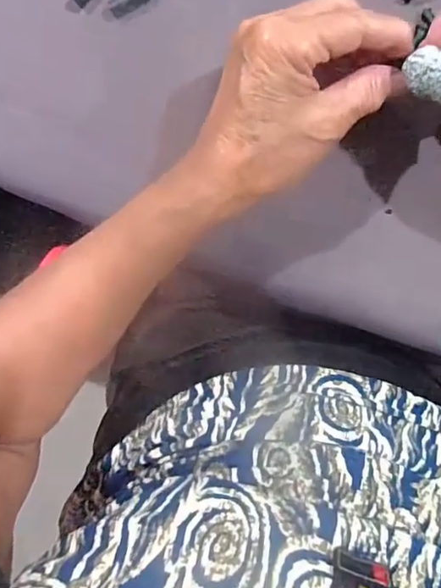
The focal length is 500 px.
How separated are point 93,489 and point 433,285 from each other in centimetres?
26.2

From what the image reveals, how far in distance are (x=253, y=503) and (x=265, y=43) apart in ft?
0.70

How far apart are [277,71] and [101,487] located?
0.28 m

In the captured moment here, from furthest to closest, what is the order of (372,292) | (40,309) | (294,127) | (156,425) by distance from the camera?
(156,425) → (372,292) → (40,309) → (294,127)

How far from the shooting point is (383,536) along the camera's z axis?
0.24 meters

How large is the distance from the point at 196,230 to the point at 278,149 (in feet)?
0.19

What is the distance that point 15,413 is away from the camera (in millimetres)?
299

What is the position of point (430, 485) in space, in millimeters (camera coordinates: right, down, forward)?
(125, 114, 287)

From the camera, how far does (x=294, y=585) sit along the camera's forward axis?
20.9 centimetres

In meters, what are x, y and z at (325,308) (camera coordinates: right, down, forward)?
(0.067, 0.009, 0.310)

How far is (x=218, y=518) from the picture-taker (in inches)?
9.14

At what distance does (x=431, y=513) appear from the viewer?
0.27 m

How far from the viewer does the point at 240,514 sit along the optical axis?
23.6cm

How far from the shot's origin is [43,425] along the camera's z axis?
323mm

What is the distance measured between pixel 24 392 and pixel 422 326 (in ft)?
0.77

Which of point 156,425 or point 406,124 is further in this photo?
point 156,425

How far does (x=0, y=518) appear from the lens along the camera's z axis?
0.884 ft

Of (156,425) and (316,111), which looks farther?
(156,425)

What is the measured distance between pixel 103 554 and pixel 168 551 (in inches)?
1.25

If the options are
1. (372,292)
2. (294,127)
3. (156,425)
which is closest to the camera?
(294,127)

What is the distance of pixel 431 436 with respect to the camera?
0.31 meters

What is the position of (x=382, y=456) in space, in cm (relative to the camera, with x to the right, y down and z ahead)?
(9.7, 9.6, 29.1)
